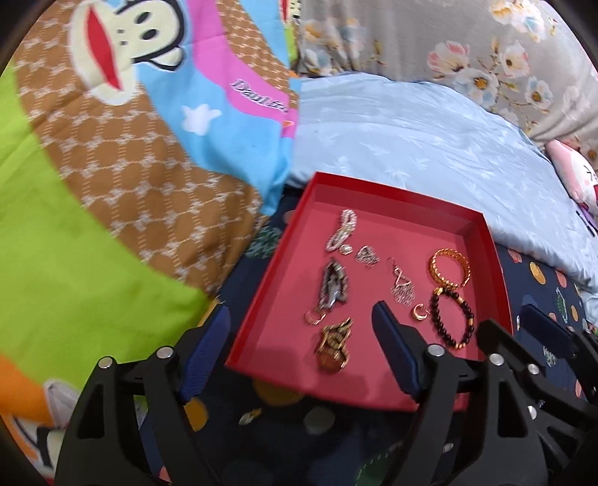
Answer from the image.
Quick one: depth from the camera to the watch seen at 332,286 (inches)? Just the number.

8.6

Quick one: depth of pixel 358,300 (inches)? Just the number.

8.6

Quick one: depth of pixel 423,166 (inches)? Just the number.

12.6

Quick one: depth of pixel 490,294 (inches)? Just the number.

7.2

